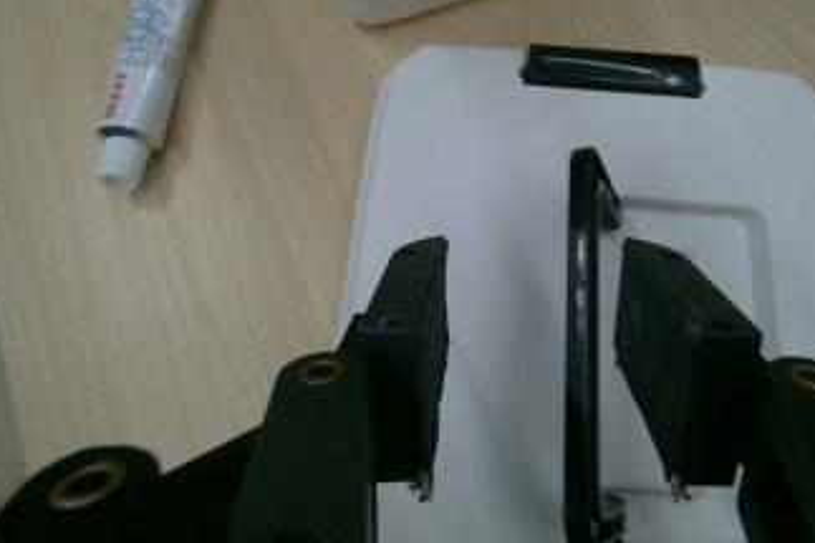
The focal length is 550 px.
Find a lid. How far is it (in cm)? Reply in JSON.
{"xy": [124, 157], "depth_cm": 20.4}
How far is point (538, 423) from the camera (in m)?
0.172
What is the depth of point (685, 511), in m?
0.172
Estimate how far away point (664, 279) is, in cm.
8.3
